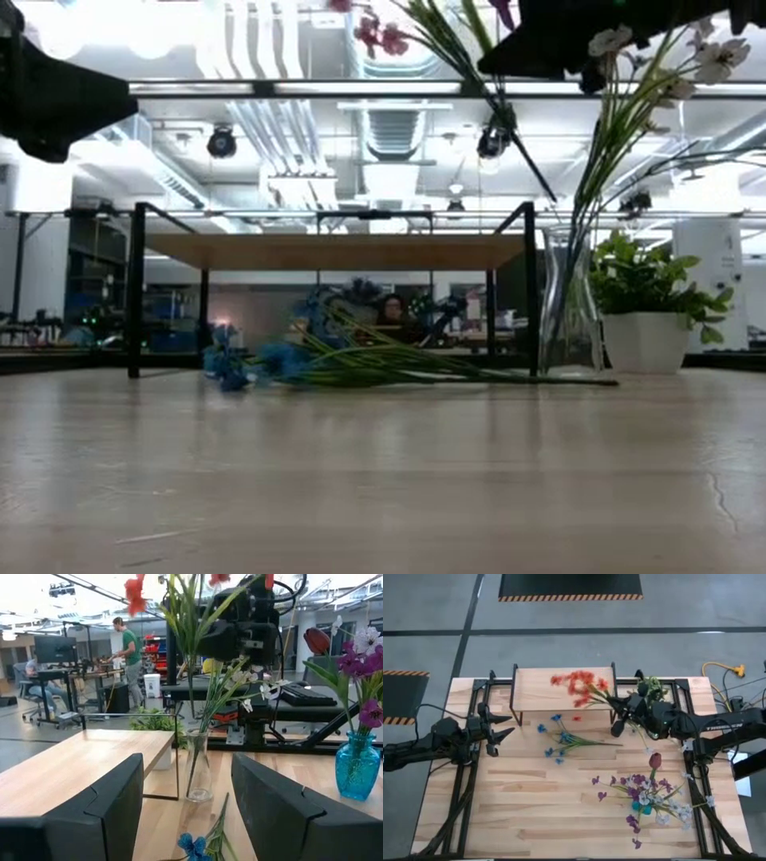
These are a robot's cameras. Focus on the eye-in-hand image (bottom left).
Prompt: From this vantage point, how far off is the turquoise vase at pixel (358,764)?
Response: about 48.7 cm

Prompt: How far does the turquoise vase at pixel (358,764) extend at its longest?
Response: about 13.8 cm

